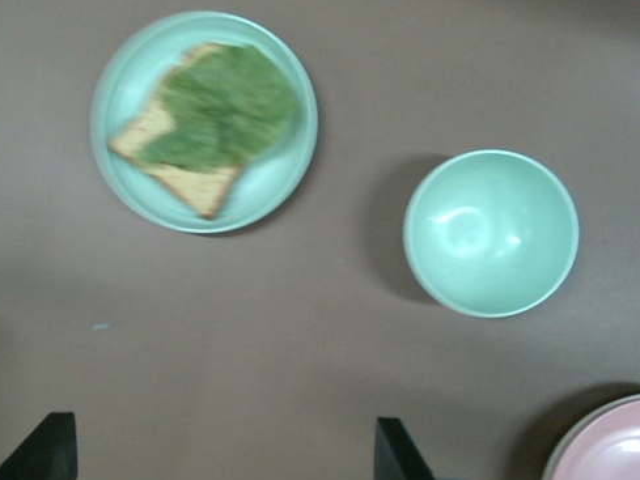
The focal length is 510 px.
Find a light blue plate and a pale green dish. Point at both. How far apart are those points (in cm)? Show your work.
Light blue plate: at (127, 83), depth: about 46.8 cm
Pale green dish: at (491, 233), depth: about 44.4 cm
Difference across the image: about 35.5 cm
Depth difference = 46.8 - 44.4 = 2.4 cm
Straight-line distance = sqrt(difference across the image^2 + depth difference^2) = sqrt(35.5^2 + 2.4^2) = 35.6 cm
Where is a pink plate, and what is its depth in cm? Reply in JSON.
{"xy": [610, 468], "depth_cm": 43.0}
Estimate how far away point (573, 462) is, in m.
0.426
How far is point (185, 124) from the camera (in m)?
0.443
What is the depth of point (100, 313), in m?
0.485
